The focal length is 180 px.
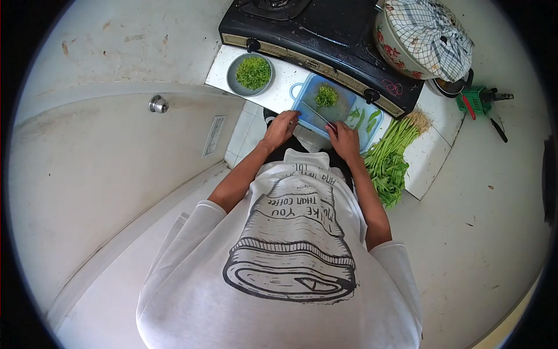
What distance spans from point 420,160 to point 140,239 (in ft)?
4.49

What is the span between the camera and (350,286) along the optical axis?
194mm

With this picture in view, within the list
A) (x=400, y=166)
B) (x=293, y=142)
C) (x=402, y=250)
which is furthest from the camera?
(x=293, y=142)

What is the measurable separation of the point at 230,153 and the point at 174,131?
860 mm

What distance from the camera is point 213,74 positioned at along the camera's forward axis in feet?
1.93

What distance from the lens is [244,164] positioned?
46.4cm

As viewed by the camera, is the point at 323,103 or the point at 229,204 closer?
the point at 229,204

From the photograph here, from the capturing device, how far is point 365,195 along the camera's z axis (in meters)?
0.44

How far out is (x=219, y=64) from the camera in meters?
0.56

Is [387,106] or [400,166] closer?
[387,106]

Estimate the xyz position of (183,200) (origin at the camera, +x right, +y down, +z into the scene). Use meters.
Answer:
(-0.631, 0.123, 1.004)

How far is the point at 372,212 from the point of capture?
40.7cm

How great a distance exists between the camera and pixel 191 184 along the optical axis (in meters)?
1.14

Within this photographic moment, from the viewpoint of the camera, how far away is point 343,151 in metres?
0.52

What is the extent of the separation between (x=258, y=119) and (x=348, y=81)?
104.5cm

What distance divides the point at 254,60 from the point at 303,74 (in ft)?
0.59

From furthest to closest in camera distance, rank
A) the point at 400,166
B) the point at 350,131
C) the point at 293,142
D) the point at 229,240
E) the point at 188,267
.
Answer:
the point at 293,142 > the point at 400,166 > the point at 350,131 > the point at 229,240 > the point at 188,267

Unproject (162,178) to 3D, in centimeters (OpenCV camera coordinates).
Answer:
(-64.8, -1.6, 80.2)

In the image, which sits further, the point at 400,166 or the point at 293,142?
the point at 293,142

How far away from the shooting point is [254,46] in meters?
0.48

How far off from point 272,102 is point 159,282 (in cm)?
62.4

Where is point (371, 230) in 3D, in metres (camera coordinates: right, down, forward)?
(0.220, 0.123, 0.396)

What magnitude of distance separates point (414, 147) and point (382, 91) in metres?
0.30
